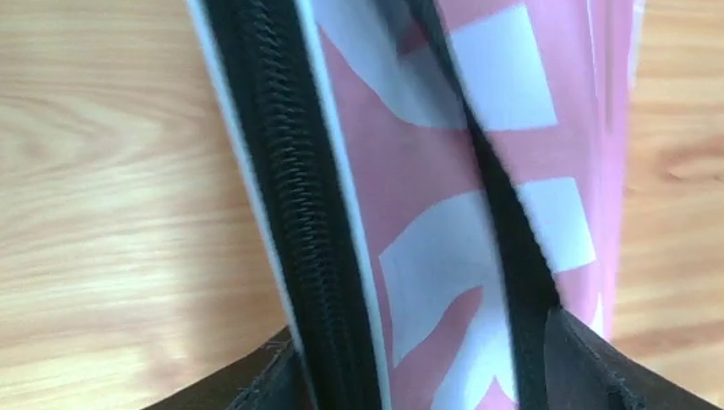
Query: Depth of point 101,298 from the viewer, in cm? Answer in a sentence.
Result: The camera sees point 101,298 at a depth of 23.1 centimetres.
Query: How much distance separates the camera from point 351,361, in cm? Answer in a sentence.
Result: Point 351,361 lies at roughly 13.0 centimetres from the camera.
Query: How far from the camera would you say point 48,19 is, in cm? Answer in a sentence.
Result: The z-distance from the camera to point 48,19 is 21.2 centimetres.
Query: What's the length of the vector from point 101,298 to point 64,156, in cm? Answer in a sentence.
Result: The distance from point 101,298 to point 64,156 is 5.3 centimetres.
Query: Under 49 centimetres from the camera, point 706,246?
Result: yes
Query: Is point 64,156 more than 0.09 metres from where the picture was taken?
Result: yes
